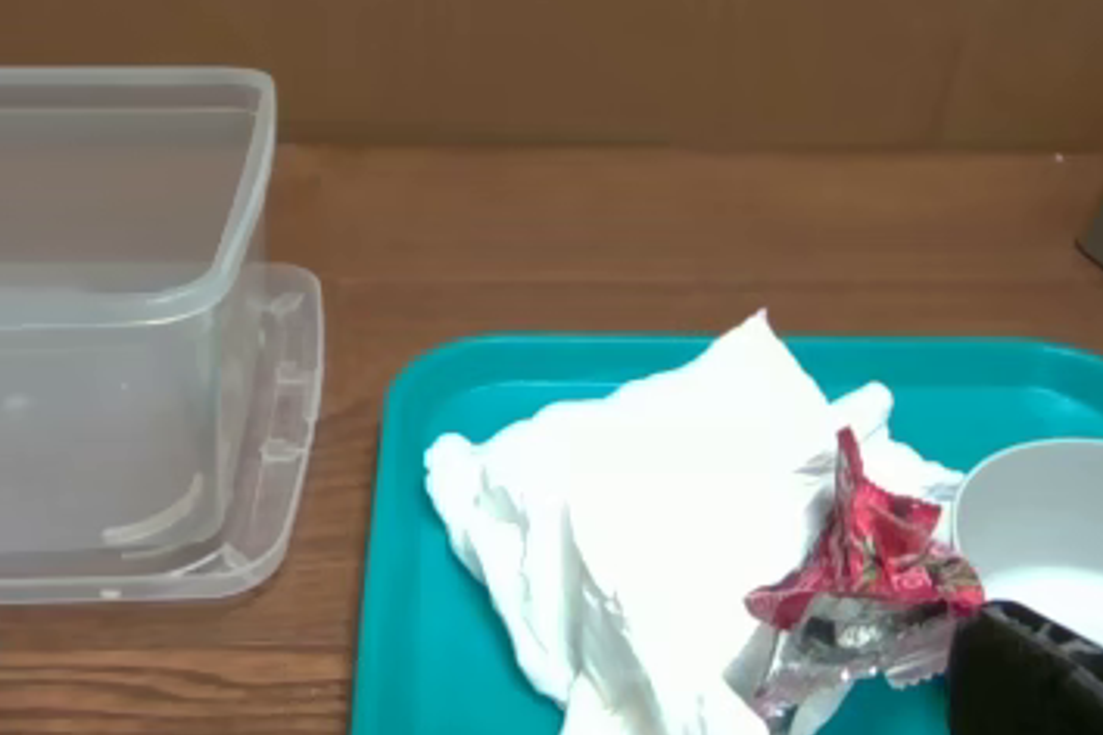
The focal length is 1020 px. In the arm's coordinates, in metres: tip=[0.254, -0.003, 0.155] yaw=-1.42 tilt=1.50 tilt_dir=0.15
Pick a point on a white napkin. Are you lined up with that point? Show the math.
White napkin: at (634, 509)
Spot straight below the gripper: below the image
Error right in the image ≈ 0.055 m
Error up in the image ≈ 0.171 m
Image right, in the arm's axes = (cos(yaw), sin(yaw)) = (cos(-1.42), sin(-1.42)) = (0.150, -0.989)
Image up, in the arm's axes = (-sin(yaw), cos(yaw)) = (0.989, 0.150)
Move = error right × image right + error up × image up = 0.055 × (0.150, -0.989) + 0.171 × (0.989, 0.150) = (0.177, -0.029) m
Goal = tip + move = (0.254, -0.003) + (0.177, -0.029) = (0.431, -0.032) m
Length of the move = √(0.177² + (-0.029)²) = 0.179 m
Lined up (within 0.02 m)? 0.179 ≥ 0.02, so no
